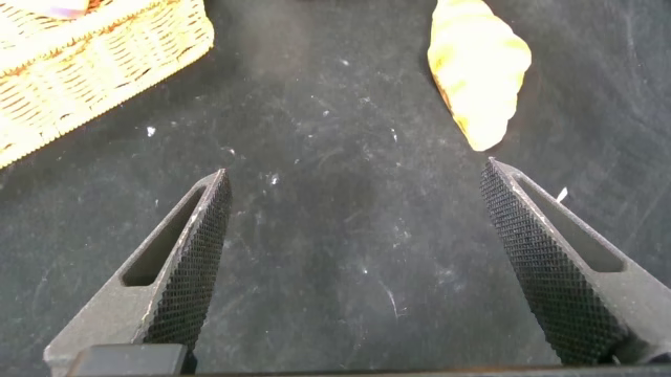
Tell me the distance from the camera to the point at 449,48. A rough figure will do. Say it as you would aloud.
Twenty-seven centimetres.

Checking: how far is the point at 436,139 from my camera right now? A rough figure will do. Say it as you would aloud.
Twenty-seven centimetres.

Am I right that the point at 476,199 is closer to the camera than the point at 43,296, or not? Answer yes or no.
No.

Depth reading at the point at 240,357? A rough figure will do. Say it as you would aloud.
Twenty centimetres.

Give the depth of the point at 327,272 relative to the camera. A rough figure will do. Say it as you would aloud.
Twenty-two centimetres.

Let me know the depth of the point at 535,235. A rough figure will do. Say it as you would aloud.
Nine centimetres.

